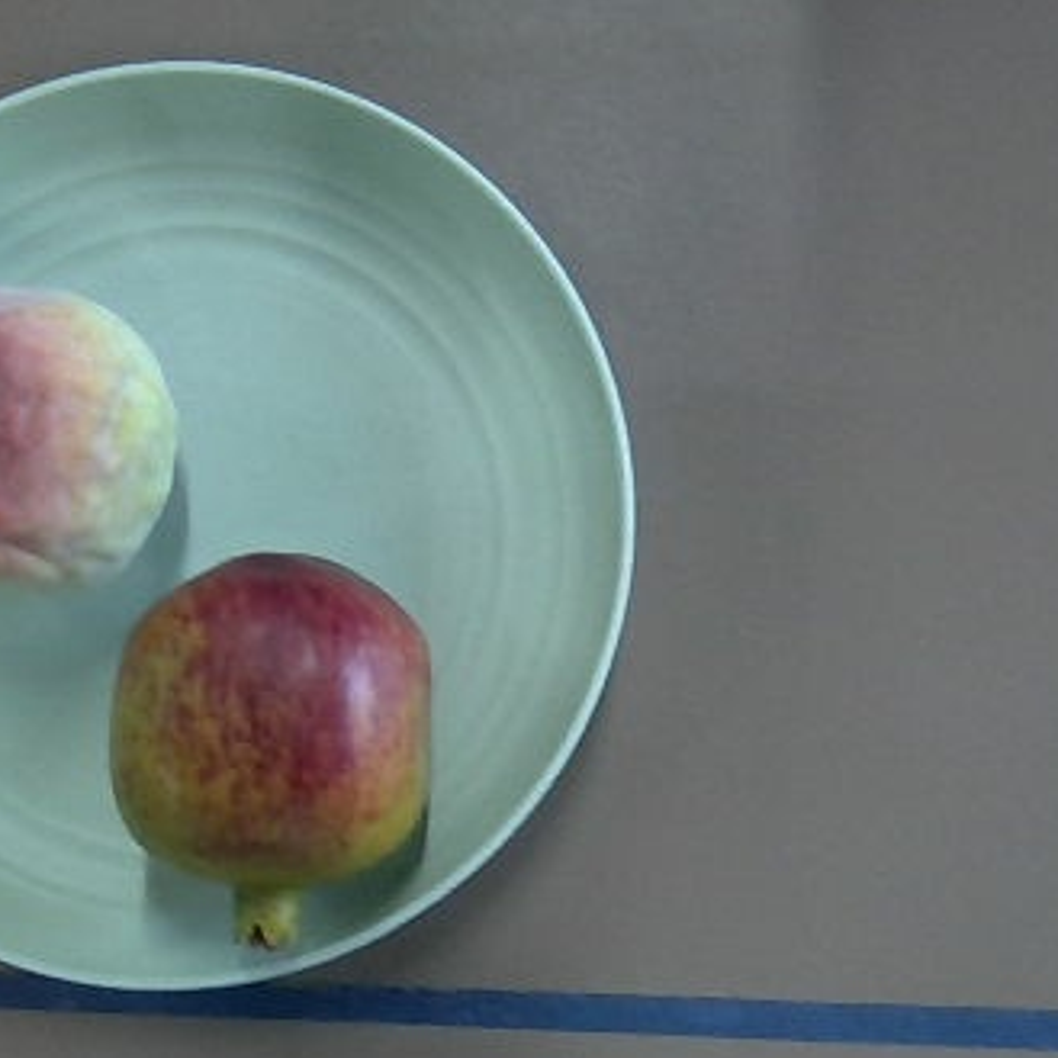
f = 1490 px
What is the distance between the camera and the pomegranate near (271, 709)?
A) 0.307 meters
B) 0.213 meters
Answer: A
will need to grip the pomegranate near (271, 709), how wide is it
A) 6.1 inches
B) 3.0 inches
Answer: B
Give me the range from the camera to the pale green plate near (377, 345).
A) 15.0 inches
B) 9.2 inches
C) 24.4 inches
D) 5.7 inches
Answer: A
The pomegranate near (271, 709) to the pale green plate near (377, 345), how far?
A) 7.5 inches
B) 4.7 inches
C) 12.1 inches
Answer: B
